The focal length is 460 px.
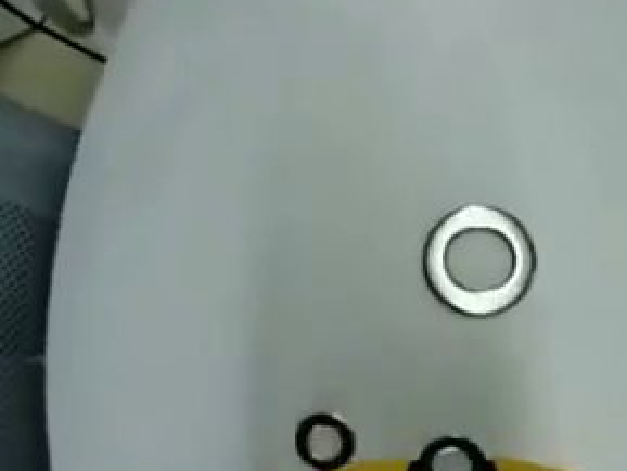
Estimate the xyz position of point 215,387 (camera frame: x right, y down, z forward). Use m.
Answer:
(-0.034, 0.049, 0.145)

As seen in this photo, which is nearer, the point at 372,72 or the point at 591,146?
the point at 591,146

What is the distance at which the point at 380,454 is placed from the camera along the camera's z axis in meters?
0.124

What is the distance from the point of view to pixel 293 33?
18.6cm

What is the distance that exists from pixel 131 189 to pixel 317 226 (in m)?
0.084

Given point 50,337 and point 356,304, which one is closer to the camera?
point 356,304

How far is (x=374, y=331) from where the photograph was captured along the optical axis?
13.7cm

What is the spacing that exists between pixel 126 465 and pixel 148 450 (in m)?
0.013

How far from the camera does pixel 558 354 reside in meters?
0.119

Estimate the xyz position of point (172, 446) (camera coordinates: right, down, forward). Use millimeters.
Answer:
(-52, 70, 143)

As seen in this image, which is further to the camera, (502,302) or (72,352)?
(72,352)

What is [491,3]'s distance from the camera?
167mm

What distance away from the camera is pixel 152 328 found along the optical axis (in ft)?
0.519

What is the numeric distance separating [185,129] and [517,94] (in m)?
0.130

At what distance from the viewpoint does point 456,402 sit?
0.405 ft

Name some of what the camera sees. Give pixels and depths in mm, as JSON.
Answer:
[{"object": "large washer", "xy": [478, 261], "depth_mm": 135}, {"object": "loose small washer", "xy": [324, 443], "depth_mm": 130}]

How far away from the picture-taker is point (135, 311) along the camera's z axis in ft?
0.533

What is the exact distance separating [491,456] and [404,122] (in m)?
0.114
